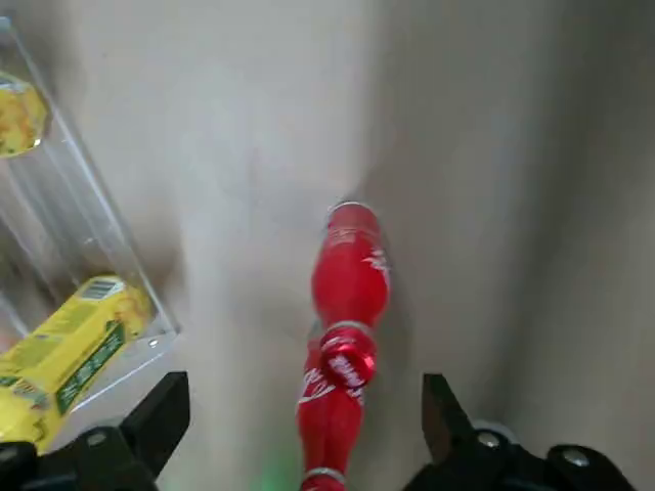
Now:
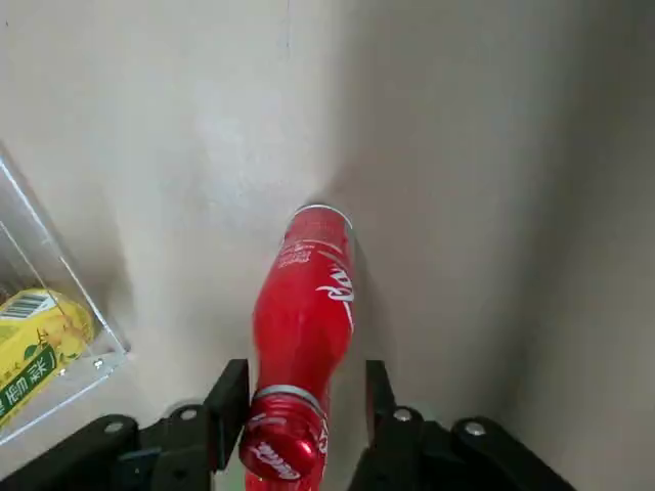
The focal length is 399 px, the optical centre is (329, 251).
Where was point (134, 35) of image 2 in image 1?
[206, 64]
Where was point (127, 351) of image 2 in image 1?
[178, 333]
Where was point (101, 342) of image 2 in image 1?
[156, 324]
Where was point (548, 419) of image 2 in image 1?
[546, 391]
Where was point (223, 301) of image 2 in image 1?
[266, 286]
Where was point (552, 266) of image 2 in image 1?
[546, 253]
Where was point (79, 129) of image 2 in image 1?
[153, 140]
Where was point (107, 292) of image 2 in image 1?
[165, 279]
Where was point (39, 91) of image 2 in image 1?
[124, 109]
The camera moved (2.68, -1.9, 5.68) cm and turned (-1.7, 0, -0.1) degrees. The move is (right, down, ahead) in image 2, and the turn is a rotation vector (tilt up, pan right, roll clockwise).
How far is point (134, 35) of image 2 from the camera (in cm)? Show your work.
Same point in image 1: (206, 64)
Lens distortion: small
With the camera's turn undone = (206, 64) rotated by (1.7, 0, 0.1) degrees = (205, 49)
Parallax in x = 205 - 134 = 71 px
Pixels from centre = 205 - 329 = -124 px
Depth = (focal length · move right - pixels from centre · move ahead) / parallax = (399 · 2.68 - (-124) · 5.68) / 71 = (1069.32 - (-704.32)) / 71 = 1773.64 / 71 = 25.0 cm
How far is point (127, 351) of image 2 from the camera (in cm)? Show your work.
Same point in image 1: (178, 333)
Lens distortion: small
With the camera's turn undone = (178, 333) rotated by (1.7, 0, 0.1) degrees = (179, 320)
Parallax in x = 179 - 127 = 52 px
Pixels from centre = 179 - 329 = -150 px
Depth = (focal length · move right - pixels from centre · move ahead) / parallax = (399 · 2.68 - (-150) · 5.68) / 52 = (1069.32 - (-852)) / 52 = 1921.32 / 52 = 36.9 cm
